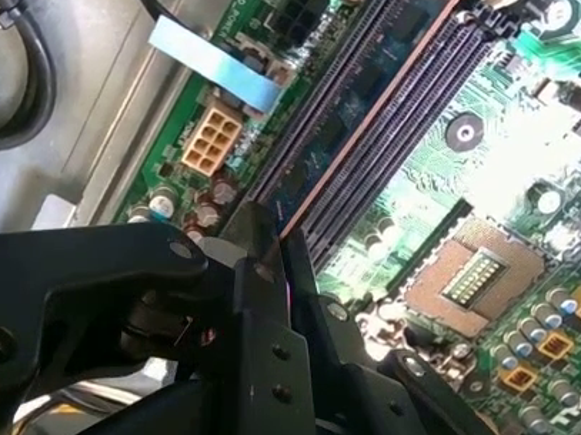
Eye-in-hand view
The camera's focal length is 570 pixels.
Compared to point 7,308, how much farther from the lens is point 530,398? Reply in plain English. That's about 16.2 cm.
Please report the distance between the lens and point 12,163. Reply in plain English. About 18.1 cm.
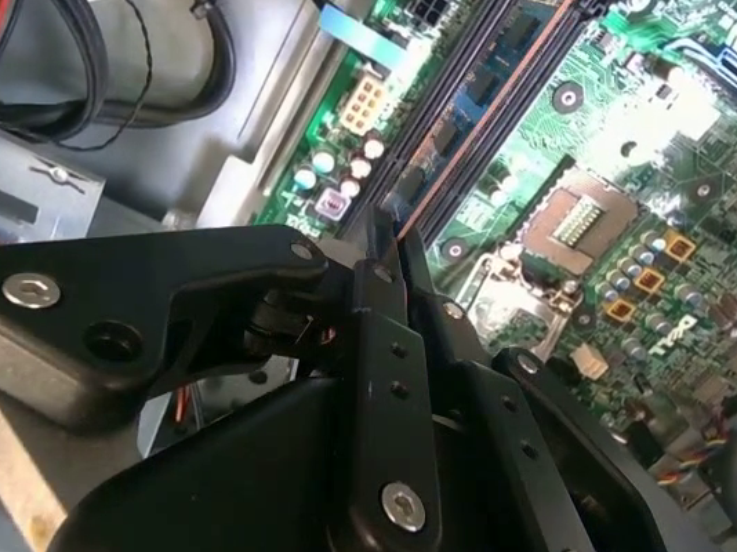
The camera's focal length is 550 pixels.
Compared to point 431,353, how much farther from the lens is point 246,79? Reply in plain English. That's about 9.9 cm.
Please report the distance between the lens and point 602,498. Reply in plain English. About 9.3 cm.
